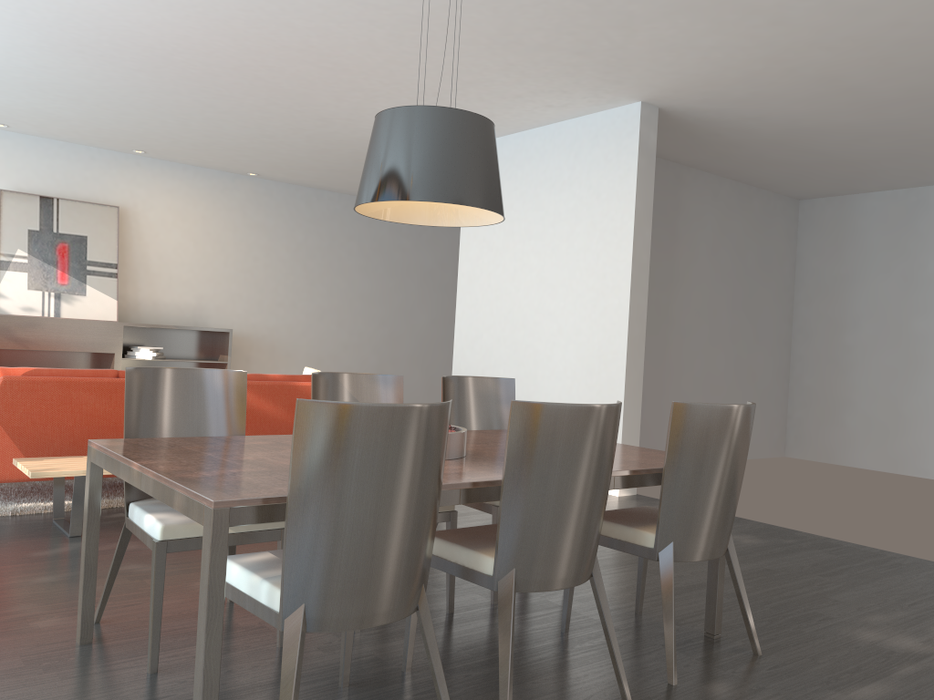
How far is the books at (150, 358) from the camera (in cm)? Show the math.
Opposite edges: (124, 357), (164, 356)
True size ≈ 46.2 cm
Apparent size = √((164 - 124)² + (357 - 356)²) = 40 px
Focal length ≈ 810 px
Depth = focal length × true size / apparent size = 810 × 46.2 / 40 = 935.5 cm
